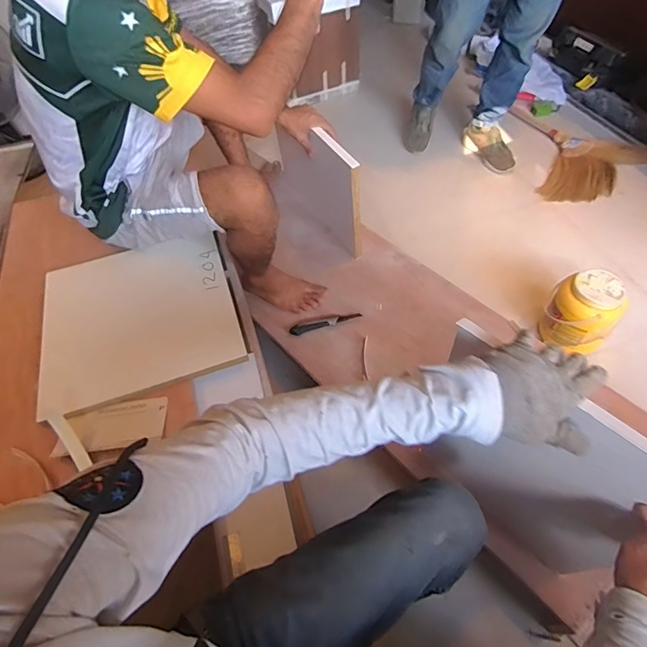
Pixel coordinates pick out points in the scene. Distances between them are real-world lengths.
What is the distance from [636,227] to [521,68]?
2.194 feet

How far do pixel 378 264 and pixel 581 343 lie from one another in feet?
1.912

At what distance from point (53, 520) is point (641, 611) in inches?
19.73

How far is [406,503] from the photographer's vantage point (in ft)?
1.774

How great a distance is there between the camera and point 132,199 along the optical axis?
2.898 ft

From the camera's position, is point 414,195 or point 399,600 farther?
point 414,195

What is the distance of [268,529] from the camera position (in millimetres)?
677

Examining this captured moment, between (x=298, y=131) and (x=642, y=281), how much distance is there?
1.141 meters

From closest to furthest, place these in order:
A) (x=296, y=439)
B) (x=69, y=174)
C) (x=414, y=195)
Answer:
(x=296, y=439), (x=69, y=174), (x=414, y=195)

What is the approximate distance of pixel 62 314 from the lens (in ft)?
3.013

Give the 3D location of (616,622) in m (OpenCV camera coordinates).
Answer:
(0.276, 0.282, 0.394)

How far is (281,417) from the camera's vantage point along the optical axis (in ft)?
1.227

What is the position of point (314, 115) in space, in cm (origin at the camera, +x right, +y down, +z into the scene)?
(-2.3, -55.3, 111.0)

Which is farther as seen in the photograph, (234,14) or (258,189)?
(234,14)

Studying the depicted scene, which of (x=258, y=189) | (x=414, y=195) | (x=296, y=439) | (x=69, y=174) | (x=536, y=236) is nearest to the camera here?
(x=296, y=439)

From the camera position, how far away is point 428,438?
0.399 meters

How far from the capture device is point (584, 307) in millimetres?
1015

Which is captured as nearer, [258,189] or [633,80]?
[258,189]

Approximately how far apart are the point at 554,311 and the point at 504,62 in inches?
36.73

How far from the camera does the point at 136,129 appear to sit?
823 millimetres

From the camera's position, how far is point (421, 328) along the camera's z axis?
3.647ft

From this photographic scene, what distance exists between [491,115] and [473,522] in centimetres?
153.1

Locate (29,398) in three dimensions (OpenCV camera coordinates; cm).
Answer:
(-56.0, 14.4, 79.7)
